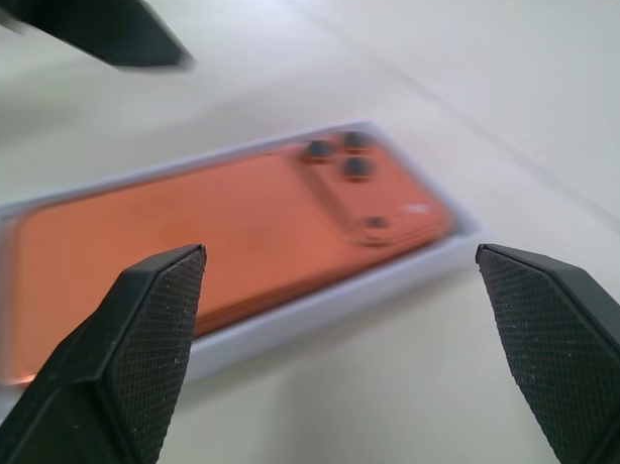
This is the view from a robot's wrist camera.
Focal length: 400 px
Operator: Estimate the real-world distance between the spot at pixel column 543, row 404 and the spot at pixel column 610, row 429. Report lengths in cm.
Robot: 1.6 centimeters
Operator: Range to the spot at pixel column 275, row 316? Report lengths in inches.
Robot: 5.5 inches
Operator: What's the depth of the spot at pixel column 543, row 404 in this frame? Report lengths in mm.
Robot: 75 millimeters
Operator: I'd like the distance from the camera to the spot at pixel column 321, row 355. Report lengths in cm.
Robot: 13.8 centimeters
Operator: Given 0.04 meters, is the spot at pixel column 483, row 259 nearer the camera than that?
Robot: no
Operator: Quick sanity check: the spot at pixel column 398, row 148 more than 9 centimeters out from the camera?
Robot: yes
